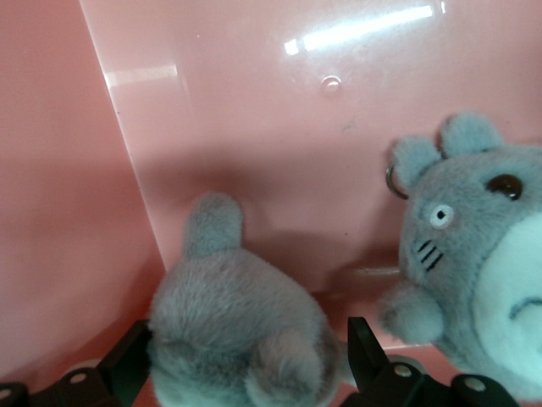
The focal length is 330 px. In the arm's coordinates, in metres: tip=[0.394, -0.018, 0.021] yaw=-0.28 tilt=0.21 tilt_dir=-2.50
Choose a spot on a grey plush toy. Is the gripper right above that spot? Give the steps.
Grey plush toy: at (243, 338)
Spot straight below the gripper: (251, 324)
Gap right in the picture ≈ 0.004 m
Gap up in the picture ≈ 0.020 m (measured parallel to the ground, though from here the point appears below the landing spot)
Picture right, in the arm's axes = (cos(yaw), sin(yaw)) = (cos(-0.28), sin(-0.28)) = (0.961, -0.276)
Picture up, in the arm's axes = (-sin(yaw), cos(yaw)) = (0.276, 0.961)
Move = gap right × picture right + gap up × picture up = 0.004 × (0.961, -0.276) + 0.020 × (0.276, 0.961) = (0.009, 0.018) m
Goal = tip + move = (0.394, -0.018) + (0.009, 0.018) = (0.403, 0.000) m
Distance to move = √(0.009² + 0.018²) = 0.02012 m
Lined up (within 0.02 m)? 0.02012 ≥ 0.02, so no
